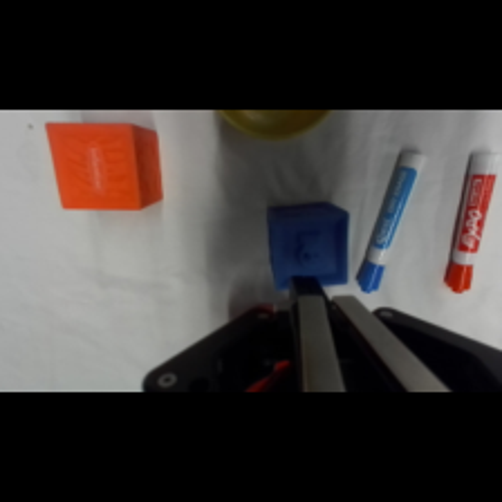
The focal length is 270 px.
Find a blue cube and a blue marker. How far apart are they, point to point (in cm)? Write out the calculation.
Blue cube: pixel (305, 245), depth: about 20.6 cm
Blue marker: pixel (388, 220), depth: about 23.9 cm
Offset across the image: about 8.3 cm
Depth offset = 23.9 - 20.6 = 3.3 cm
Total distance = sqrt(offset across the image^2 + depth offset^2) = sqrt(8.3^2 + 3.3^2) = 8.9 cm
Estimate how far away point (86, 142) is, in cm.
18.1
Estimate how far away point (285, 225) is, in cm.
20.2
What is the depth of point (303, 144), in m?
0.23
